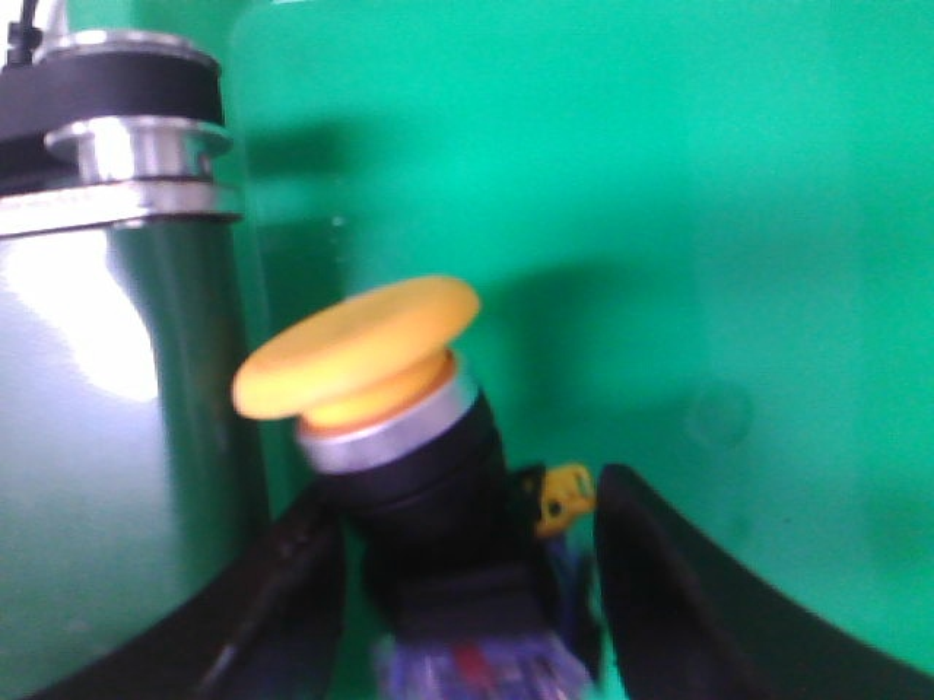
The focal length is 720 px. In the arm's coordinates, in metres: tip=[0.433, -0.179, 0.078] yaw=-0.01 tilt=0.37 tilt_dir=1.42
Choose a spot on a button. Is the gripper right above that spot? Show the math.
Button: at (380, 395)
Spot straight below the gripper: (480, 530)
Offset right in the picture ≈ -0.014 m
Offset up in the picture ≈ 0.024 m
Picture right, in the arm's axes = (cos(yaw), sin(yaw)) = (cos(-0.01), sin(-0.01)) = (1.000, -0.010)
Picture up, in the arm's axes = (-sin(yaw), cos(yaw)) = (0.010, 1.000)
Move = offset right × picture right + offset up × picture up = -0.014 × (1.000, -0.010) + 0.024 × (0.010, 1.000) = (-0.014, 0.024) m
Goal = tip + move = (0.433, -0.179) + (-0.014, 0.024) = (0.419, -0.155) m
Distance to move = √((-0.014)² + 0.024²) = 0.028 m
Lined up (within 0.02 m)? 0.028 ≥ 0.02, so no
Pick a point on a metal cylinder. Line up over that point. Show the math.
Metal cylinder: at (104, 395)
Spot straight below the gripper: (480, 530)
Offset right in the picture ≈ -0.057 m
Offset up in the picture ≈ 0.023 m
Picture right, in the arm's axes = (cos(yaw), sin(yaw)) = (cos(-0.01), sin(-0.01)) = (1.000, -0.010)
Picture up, in the arm's axes = (-sin(yaw), cos(yaw)) = (0.010, 1.000)
Move = offset right × picture right + offset up × picture up = -0.057 × (1.000, -0.010) + 0.023 × (0.010, 1.000) = (-0.057, 0.024) m
Goal = tip + move = (0.433, -0.179) + (-0.057, 0.024) = (0.376, -0.155) m
Distance to move = √((-0.057)² + 0.024²) = 0.062 m
Lined up before the move (within 0.02 m)? 0.062 ≥ 0.02, so no
